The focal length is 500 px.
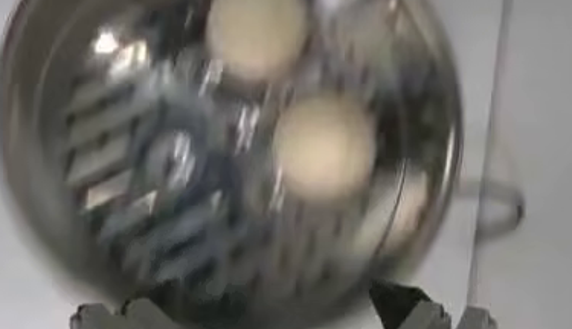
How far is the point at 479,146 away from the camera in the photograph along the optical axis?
582mm

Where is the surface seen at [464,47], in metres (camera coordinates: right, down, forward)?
(0.206, -0.135, 0.596)

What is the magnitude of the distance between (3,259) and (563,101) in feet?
2.075

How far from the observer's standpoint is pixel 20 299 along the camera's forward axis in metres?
0.450

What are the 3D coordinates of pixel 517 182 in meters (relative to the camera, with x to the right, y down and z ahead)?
(0.259, 0.020, 0.577)

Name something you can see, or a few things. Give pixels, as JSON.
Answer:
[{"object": "steamer", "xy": [64, 118]}]

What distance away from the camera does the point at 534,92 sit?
599mm

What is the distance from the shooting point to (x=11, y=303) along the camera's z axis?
1.468ft

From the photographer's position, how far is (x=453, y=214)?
0.562 metres

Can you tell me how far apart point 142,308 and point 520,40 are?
0.576 meters

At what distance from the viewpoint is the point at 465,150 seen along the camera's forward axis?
0.580 metres

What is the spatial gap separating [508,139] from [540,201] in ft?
0.256

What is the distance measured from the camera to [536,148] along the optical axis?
1.936 feet

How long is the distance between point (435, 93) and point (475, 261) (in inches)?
10.91

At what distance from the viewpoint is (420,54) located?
35.8 centimetres
